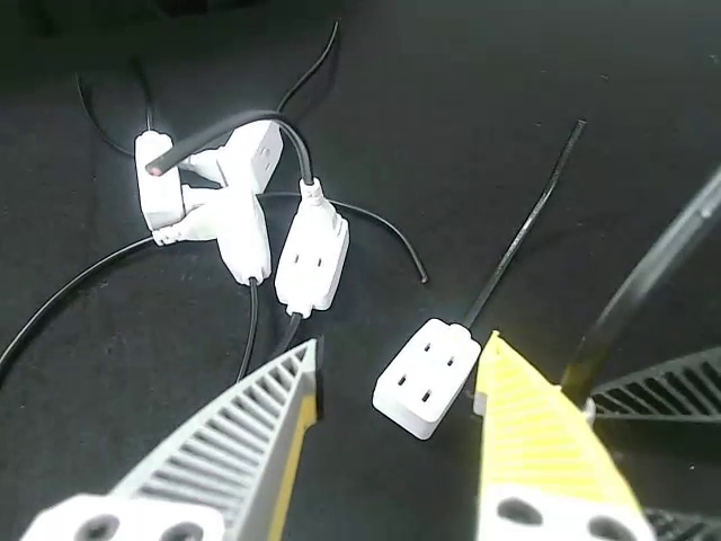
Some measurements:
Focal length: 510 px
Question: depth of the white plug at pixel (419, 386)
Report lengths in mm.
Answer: 218 millimeters.

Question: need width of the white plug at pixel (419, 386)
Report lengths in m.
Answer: 0.030 meters.

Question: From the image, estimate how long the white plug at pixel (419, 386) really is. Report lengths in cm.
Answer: 5.3 centimeters.

